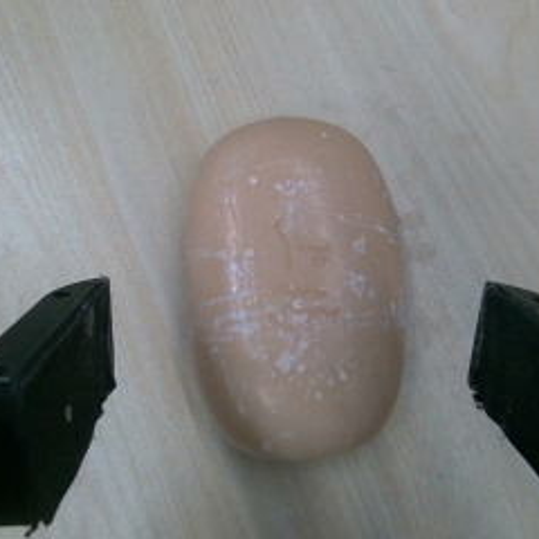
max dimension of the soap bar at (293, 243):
8.9 cm
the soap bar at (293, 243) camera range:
12.3 cm
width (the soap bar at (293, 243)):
5.6 cm
